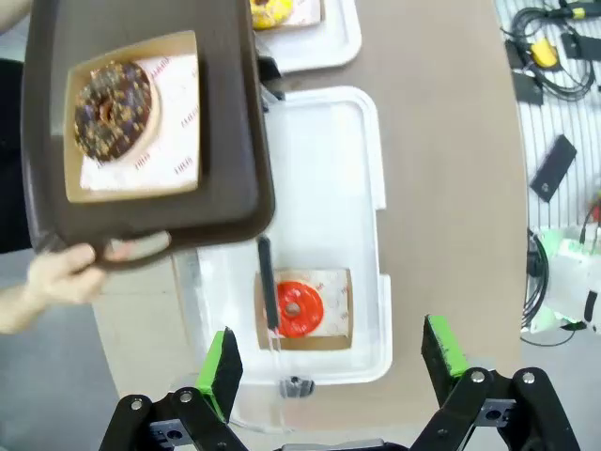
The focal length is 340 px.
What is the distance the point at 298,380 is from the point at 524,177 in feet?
1.605

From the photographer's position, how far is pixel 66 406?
1.754 m

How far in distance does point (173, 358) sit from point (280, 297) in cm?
135.8

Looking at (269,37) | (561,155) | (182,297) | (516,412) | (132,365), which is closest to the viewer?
(516,412)

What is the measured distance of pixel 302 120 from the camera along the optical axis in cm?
48.2

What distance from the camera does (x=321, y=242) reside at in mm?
505

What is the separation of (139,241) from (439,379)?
0.854 ft

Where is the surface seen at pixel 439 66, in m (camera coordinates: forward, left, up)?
(0.453, -0.216, 0.253)

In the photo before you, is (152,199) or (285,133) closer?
(152,199)

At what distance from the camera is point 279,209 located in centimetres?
50.8

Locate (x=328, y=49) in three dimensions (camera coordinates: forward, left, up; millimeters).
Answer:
(453, -42, 267)

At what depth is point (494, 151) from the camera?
462mm

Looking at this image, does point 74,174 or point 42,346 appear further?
point 42,346

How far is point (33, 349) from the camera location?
1731mm

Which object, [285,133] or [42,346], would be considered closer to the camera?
[285,133]

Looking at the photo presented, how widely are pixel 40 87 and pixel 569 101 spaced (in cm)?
93.6

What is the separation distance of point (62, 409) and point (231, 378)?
104.19 inches

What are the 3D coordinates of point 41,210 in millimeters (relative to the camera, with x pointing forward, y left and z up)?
(294, 280, 21)

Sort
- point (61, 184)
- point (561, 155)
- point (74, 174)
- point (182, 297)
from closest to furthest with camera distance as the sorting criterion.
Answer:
point (74, 174) < point (61, 184) < point (182, 297) < point (561, 155)

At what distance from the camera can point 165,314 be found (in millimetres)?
1538

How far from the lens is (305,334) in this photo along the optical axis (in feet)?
1.631

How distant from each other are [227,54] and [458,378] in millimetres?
274

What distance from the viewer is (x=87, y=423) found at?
1.740 m
